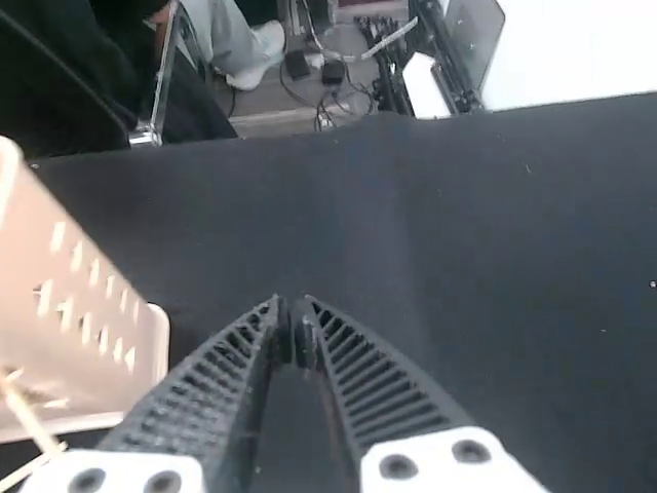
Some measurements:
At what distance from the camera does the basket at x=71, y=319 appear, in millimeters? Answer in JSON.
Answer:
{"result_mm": 195}
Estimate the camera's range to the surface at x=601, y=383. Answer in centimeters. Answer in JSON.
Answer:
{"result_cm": 27.8}
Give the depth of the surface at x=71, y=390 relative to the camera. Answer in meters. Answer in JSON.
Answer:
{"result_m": 0.211}
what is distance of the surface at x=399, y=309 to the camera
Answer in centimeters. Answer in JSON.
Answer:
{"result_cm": 30.6}
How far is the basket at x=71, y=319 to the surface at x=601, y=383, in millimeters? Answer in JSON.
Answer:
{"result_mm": 288}
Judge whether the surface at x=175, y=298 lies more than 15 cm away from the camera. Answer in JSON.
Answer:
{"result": true}
